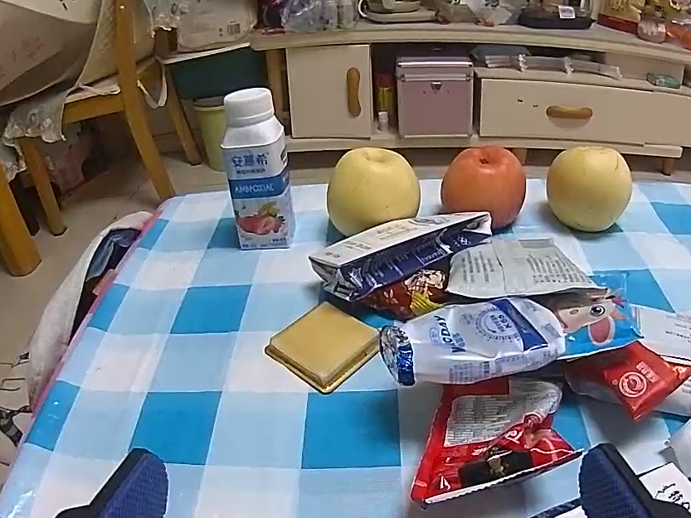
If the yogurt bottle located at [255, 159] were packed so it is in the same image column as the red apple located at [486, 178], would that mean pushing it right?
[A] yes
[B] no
[A]

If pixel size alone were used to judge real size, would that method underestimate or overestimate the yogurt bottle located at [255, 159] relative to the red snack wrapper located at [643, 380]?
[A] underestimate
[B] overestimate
[A]

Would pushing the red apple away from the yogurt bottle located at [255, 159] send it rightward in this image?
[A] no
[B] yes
[B]

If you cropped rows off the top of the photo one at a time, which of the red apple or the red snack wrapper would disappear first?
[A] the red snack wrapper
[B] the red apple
[B]

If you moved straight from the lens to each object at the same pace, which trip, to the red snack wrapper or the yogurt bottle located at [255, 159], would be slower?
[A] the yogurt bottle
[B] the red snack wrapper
[A]

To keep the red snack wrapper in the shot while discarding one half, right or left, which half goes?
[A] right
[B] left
[B]

